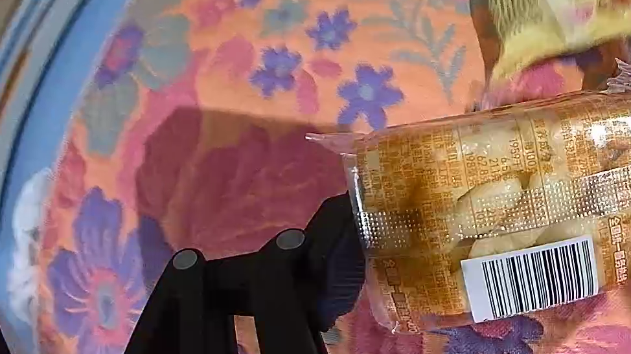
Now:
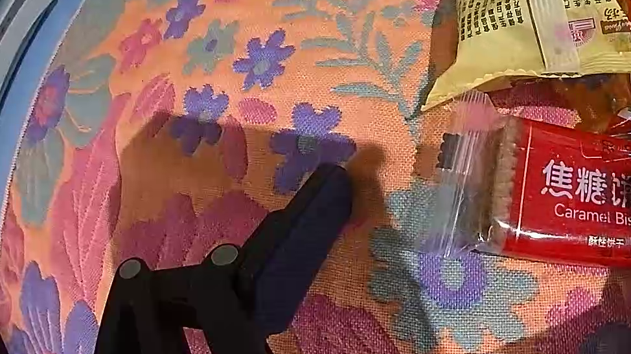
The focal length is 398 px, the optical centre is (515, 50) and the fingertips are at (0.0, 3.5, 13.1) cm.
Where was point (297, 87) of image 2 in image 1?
[359, 51]
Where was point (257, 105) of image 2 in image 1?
[326, 63]
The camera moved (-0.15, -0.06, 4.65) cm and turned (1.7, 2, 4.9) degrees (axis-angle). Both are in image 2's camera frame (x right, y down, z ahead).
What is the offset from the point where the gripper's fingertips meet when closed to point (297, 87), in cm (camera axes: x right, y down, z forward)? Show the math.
Same point in image 1: (359, 51)
Lens distortion: too large to triangulate
Depth ≈ 12.0 cm
Right of the camera ≈ -7.4 cm
Down from the camera ≈ 1.2 cm
Offset = (right, down, depth) - fingertips = (-7.4, 1.2, 12.0) - (0.0, 3.5, 13.1) = (-7.4, -2.3, -1.1) cm
Between the fingers? no
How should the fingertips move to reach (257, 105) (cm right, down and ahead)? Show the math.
Same point in image 1: (326, 63)
Lens distortion: too large to triangulate
Depth ≈ 11.3 cm
Right of the camera ≈ -8.7 cm
Down from the camera ≈ 1.9 cm
Offset = (right, down, depth) - fingertips = (-8.7, 1.9, 11.3) - (0.0, 3.5, 13.1) = (-8.7, -1.6, -1.8) cm
Between the fingers? no
